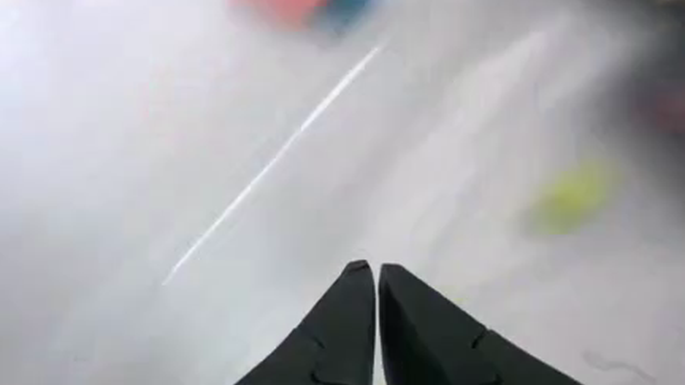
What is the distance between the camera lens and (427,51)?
1.435 feet

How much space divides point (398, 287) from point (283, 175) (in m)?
0.263

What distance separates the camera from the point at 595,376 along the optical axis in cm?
36.1

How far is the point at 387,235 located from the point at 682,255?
268mm

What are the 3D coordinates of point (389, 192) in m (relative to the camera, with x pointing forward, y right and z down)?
(0.369, 0.033, 0.000)

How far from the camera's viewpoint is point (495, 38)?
18.55 inches

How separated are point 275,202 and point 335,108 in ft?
0.300

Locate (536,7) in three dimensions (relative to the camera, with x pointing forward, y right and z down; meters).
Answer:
(0.508, 0.191, -0.183)

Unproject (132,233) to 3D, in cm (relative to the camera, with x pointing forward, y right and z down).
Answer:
(30.2, -12.5, 2.4)

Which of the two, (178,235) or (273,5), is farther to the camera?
(273,5)

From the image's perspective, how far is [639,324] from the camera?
0.392m

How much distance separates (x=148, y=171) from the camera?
12.60 inches

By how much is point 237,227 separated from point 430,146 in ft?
0.537

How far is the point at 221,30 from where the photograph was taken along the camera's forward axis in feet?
1.250

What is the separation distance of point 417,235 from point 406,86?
127 mm

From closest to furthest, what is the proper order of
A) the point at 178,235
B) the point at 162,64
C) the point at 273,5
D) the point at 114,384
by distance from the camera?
1. the point at 114,384
2. the point at 178,235
3. the point at 162,64
4. the point at 273,5

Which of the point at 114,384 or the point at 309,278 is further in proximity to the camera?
the point at 309,278

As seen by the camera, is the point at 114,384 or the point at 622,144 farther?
the point at 622,144

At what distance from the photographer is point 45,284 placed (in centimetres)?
27.6

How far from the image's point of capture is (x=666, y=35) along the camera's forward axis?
0.556 m

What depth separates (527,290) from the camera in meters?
0.372

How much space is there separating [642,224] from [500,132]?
0.475 feet

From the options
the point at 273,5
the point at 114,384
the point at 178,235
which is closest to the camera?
the point at 114,384
